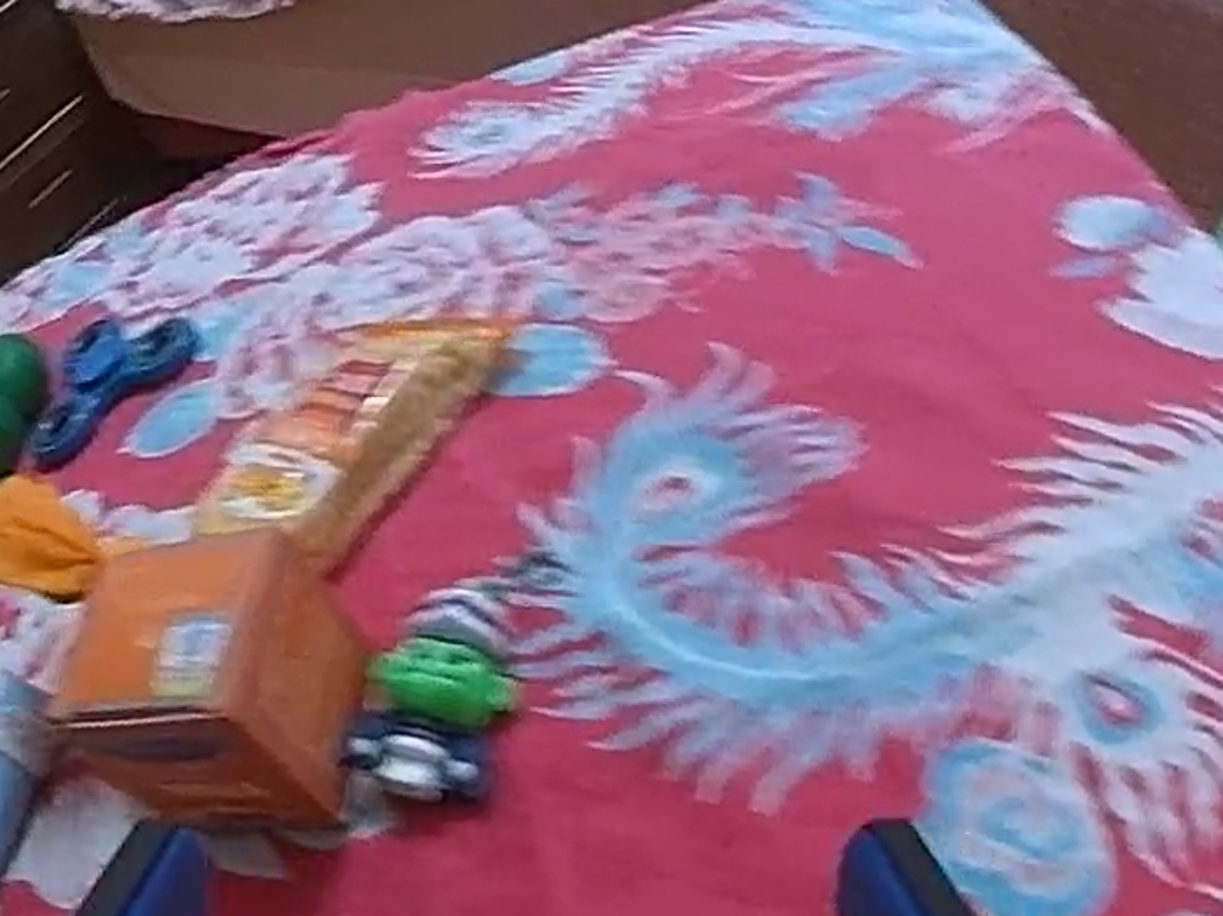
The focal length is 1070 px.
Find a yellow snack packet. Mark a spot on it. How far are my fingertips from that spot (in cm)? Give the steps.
Where the fingertips would meet: at (528, 852), depth ≈ 12.9 cm
Yellow snack packet: at (354, 437), depth ≈ 25.9 cm
Forward = object depth − fingertip depth = 25.9 − 12.9 = 13.0 cm
Right of the fingertips ≈ -4.1 cm
Down from the fingertips ≈ -6.6 cm
Distance = √(forward² + right² + down²) = √(13.0² + (-4.1)² + (-6.6)²) = 15.1 cm
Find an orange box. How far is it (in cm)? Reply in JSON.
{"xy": [209, 688], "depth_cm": 18.2}
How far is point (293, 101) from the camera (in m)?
1.296
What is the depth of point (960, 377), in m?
0.227
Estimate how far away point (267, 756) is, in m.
0.189
